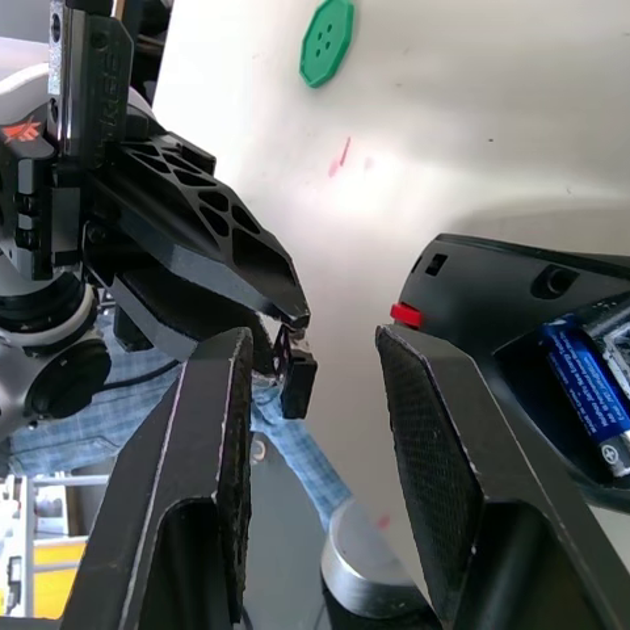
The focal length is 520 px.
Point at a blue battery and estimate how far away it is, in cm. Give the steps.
Pixel: (595, 397)
Edge pixels: (573, 408), (616, 385)
Size in the image = √((616 - 573)² + (408 - 385)²) = 49 px
Actual size ≈ 1.1 cm
Depth = focal length × actual size / size in the image = 520 × 1.1 / 49 = 11.7 cm
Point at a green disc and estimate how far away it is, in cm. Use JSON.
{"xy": [326, 41], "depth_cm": 27.4}
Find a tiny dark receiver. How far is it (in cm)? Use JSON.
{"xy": [299, 381], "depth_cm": 9.8}
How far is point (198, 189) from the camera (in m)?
0.119
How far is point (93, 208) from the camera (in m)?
0.138
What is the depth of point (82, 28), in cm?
11.2
